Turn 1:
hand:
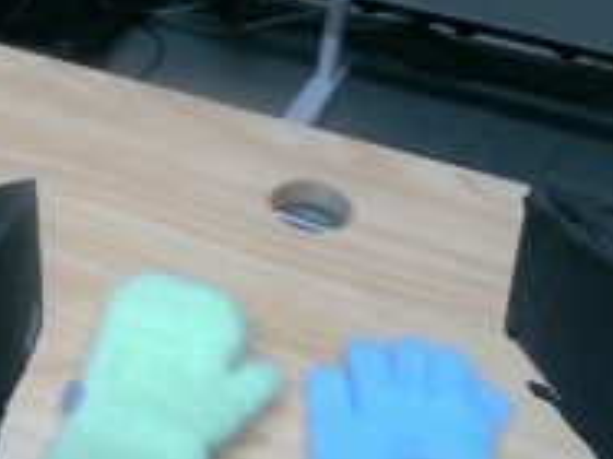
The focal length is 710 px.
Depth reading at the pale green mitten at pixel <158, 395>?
About 29.0 cm.
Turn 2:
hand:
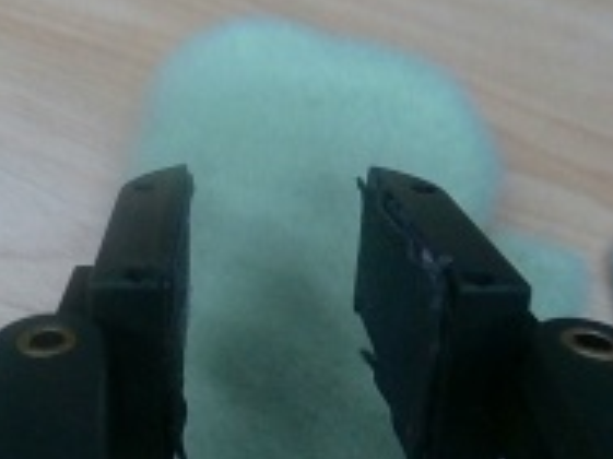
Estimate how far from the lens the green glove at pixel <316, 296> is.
I'd estimate 10.4 cm.
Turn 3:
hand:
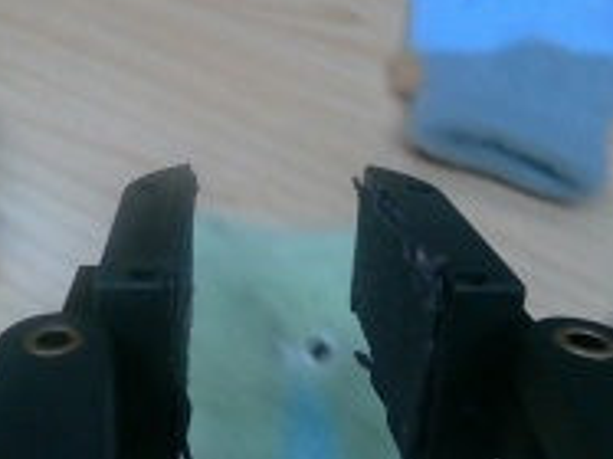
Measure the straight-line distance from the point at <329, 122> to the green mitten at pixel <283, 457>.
About 11.5 cm apart.
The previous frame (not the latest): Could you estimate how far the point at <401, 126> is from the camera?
About 12.1 cm from the camera.
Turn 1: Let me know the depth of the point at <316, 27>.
Its depth is about 207.1 cm.
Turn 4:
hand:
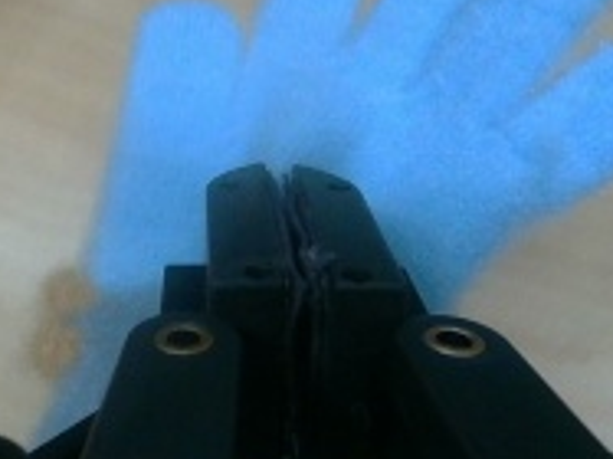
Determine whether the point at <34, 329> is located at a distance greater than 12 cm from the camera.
Yes
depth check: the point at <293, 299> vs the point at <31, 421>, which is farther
The point at <31, 421>, by depth.
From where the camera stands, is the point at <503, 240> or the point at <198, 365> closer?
Looks like the point at <198, 365>.
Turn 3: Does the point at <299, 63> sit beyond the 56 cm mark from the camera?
No
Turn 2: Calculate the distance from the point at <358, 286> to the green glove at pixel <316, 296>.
About 0.8 cm.
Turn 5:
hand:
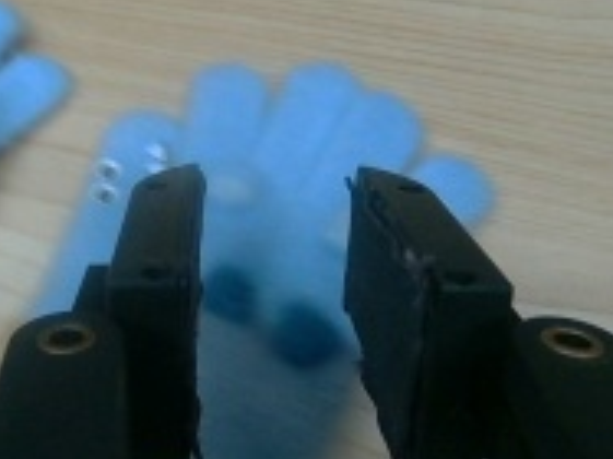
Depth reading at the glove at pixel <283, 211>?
I'd estimate 16.7 cm.
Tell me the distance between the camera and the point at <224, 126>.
Roughly 17.7 cm from the viewpoint.
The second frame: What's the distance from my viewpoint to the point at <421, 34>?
Roughly 17.6 cm from the viewpoint.
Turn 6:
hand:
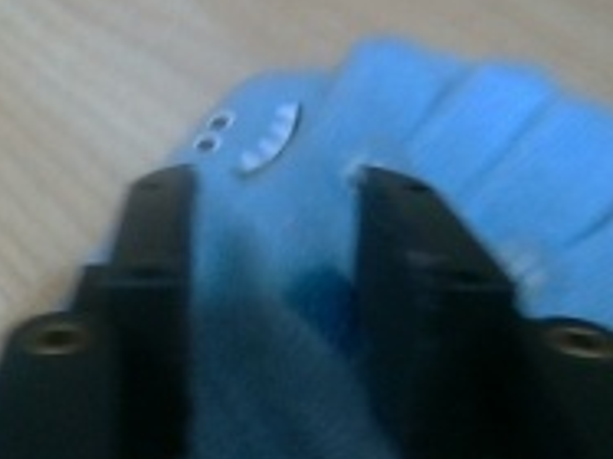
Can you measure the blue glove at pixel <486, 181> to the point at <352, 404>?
approx 4.1 cm
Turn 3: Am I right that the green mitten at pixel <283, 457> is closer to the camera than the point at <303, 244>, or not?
Yes
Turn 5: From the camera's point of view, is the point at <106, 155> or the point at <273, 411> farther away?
Farther: the point at <106, 155>
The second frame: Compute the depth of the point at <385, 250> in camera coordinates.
Its depth is about 9.0 cm.
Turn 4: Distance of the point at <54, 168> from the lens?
Depth: 23.5 cm.
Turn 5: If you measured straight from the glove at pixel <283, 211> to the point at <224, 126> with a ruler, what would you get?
It comes to 2.9 cm.
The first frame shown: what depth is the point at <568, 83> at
It's about 203.5 cm away.
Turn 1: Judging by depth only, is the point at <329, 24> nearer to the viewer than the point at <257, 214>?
No
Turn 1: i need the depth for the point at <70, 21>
Its depth is about 152.7 cm.
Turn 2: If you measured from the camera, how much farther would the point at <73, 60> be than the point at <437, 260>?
Looks like 8.3 cm.
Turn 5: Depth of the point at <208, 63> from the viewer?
It's roughly 19.1 cm from the lens.
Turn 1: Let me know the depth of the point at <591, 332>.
Its depth is about 8.7 cm.
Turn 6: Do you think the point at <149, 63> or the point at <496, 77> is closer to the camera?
I'd say the point at <496, 77>.
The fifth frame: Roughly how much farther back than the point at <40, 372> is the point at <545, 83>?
13.1 cm, approximately.
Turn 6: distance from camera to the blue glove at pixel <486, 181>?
11.2 cm, roughly.
